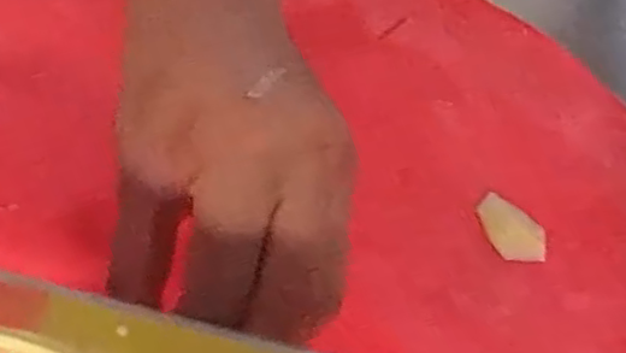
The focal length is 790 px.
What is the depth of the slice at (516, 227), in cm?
35.5
